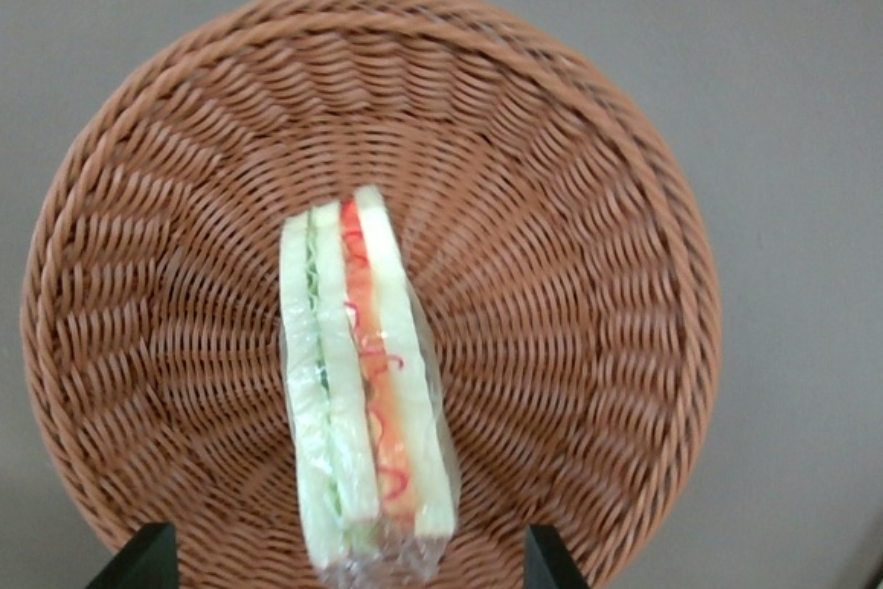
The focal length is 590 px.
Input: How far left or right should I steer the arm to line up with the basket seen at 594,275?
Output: 105 millimeters to the right
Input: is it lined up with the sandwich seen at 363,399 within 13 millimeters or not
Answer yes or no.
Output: no
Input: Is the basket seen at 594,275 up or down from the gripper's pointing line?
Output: up
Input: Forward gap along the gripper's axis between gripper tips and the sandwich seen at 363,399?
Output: 45 millimeters
